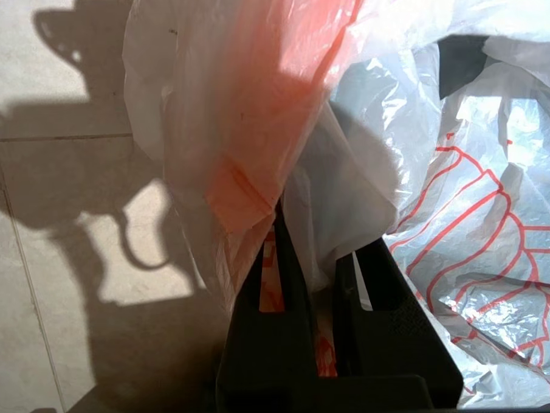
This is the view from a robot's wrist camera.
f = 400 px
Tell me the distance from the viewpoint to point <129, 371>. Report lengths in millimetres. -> roughly 475 millimetres
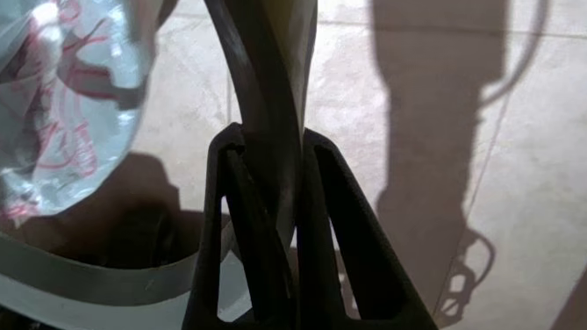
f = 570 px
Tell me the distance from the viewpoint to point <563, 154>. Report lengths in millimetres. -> roughly 674 millimetres
